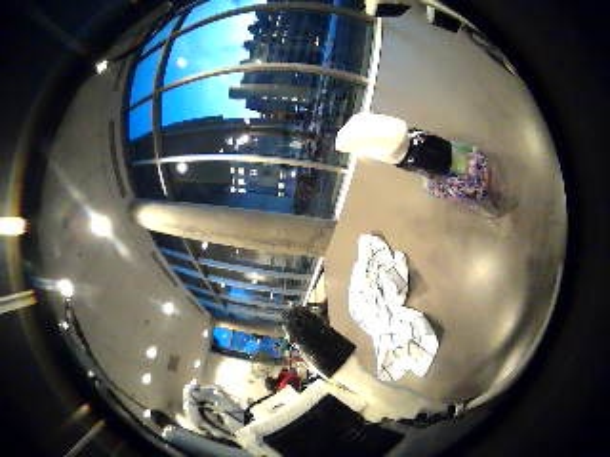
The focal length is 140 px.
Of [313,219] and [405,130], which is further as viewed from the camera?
[313,219]

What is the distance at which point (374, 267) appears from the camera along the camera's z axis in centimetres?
39.0

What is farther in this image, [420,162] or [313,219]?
[313,219]

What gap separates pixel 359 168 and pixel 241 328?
6.954 m

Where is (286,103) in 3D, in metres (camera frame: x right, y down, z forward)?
(-0.320, -2.236, 2.156)

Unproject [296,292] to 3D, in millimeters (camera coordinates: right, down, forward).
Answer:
(-230, 1979, 4009)

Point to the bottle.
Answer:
(458, 172)

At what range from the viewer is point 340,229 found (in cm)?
87.6

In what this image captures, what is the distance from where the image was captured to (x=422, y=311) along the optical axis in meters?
0.227

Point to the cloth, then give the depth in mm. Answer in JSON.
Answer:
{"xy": [387, 305], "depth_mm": 316}

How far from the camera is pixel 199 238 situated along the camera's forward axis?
1859 millimetres

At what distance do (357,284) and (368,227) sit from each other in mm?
234

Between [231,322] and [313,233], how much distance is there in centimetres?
605.7

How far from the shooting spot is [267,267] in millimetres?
3602

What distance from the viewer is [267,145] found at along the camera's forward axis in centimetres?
254.9

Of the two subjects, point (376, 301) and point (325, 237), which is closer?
point (376, 301)

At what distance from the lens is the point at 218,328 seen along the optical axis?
5.019m

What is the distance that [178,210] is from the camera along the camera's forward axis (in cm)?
173.3

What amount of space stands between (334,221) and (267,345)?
6260 millimetres
